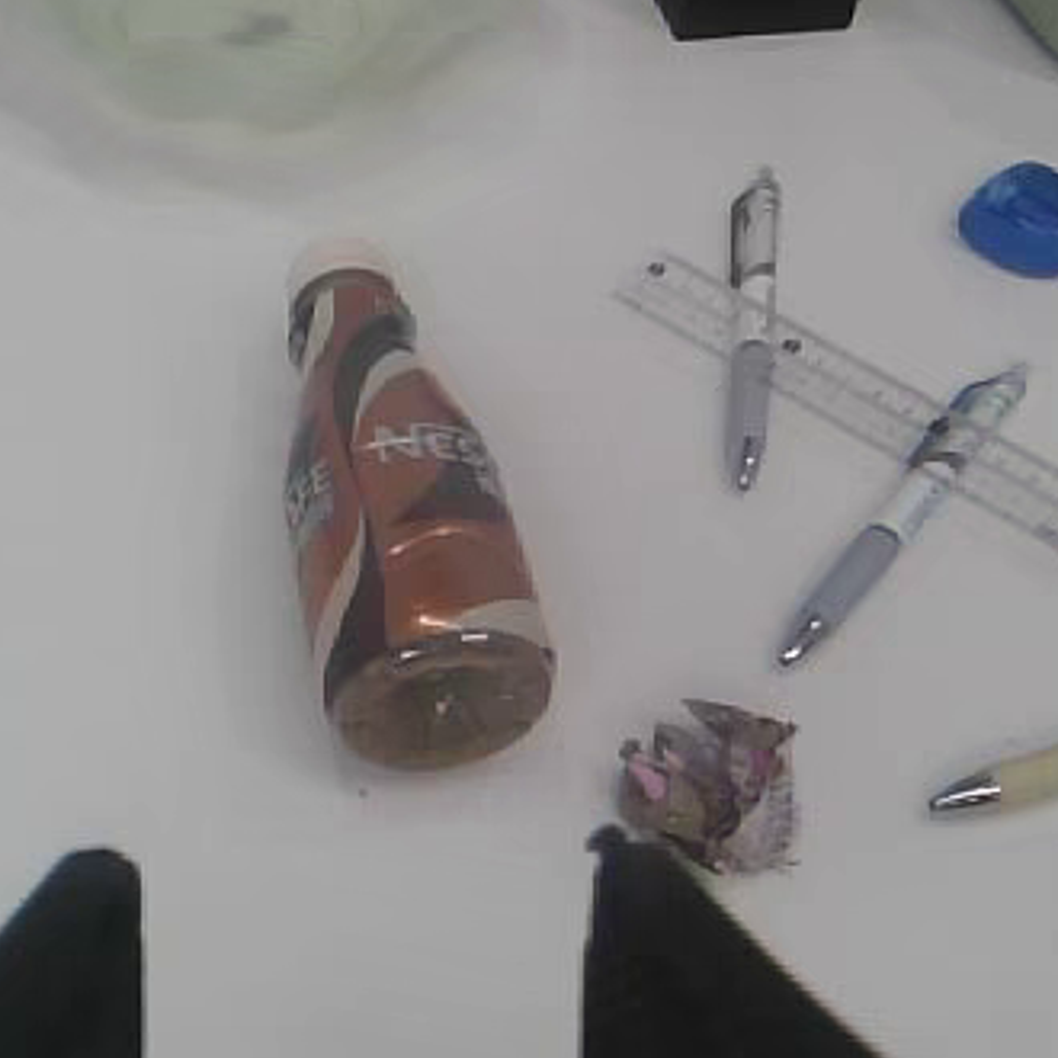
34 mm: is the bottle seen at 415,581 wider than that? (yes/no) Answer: Yes.
